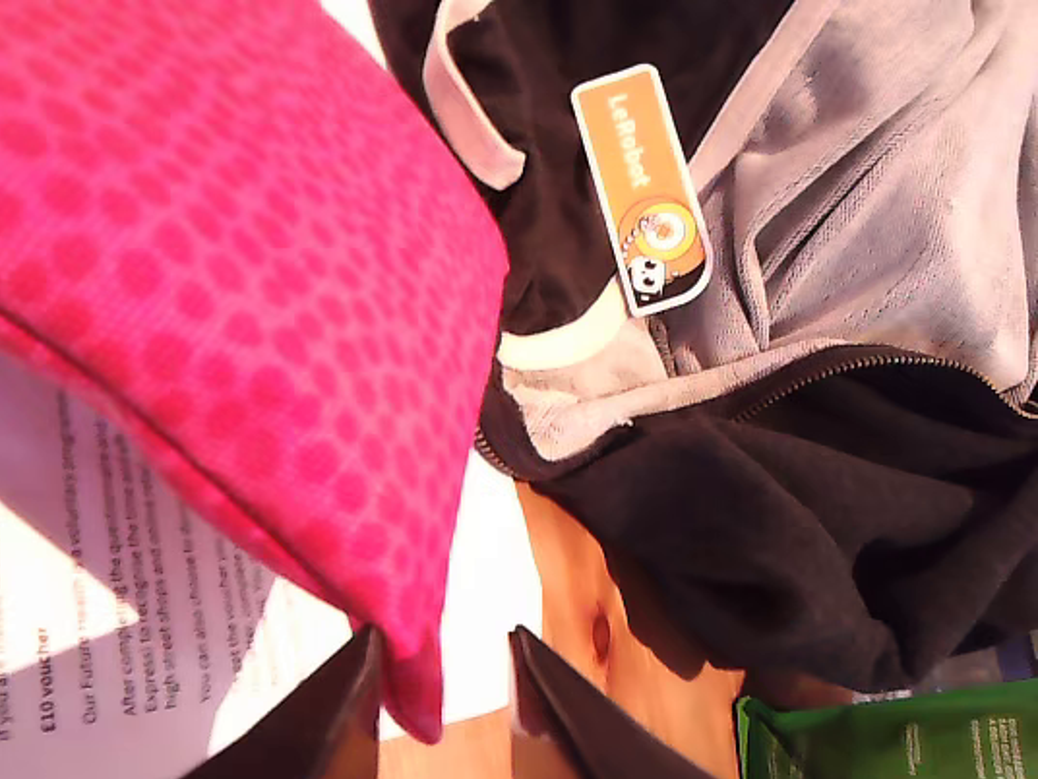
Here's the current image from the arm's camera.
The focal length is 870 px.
<question>From this view, does the orange LeRobot tag appear narrower than 2.1 cm?</question>
<answer>no</answer>
<question>Work out the camera-relative left/right, up/down and forward/back move that takes the orange LeRobot tag seen at (x=640, y=169) to the spot where the printed page seen at (x=33, y=640) is.</question>
<answer>left: 15.9 cm, down: 15.3 cm, back: 19.0 cm</answer>
